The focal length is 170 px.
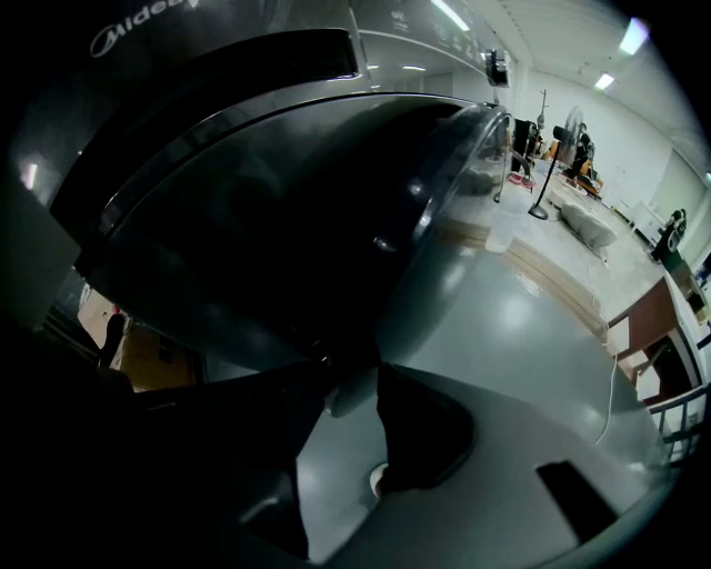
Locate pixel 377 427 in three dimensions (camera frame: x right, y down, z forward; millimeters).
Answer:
(76, 526, 487)

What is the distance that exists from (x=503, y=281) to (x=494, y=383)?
56.1 centimetres

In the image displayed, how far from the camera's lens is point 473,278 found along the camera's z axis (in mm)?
783

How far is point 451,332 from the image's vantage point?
2.077 ft

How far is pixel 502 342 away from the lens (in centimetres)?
57.4

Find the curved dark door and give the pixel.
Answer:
(289, 223)

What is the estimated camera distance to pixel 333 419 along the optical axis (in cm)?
52.4

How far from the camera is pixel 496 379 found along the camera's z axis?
0.492 meters

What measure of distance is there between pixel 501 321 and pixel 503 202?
2.178 ft

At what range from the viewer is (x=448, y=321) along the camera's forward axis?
66.3 centimetres

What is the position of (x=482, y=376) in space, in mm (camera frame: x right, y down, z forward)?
(496, 372, 511)

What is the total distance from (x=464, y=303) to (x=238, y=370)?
114.9cm

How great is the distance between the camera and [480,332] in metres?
0.617

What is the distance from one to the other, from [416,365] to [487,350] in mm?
325

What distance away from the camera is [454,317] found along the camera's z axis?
2.209ft
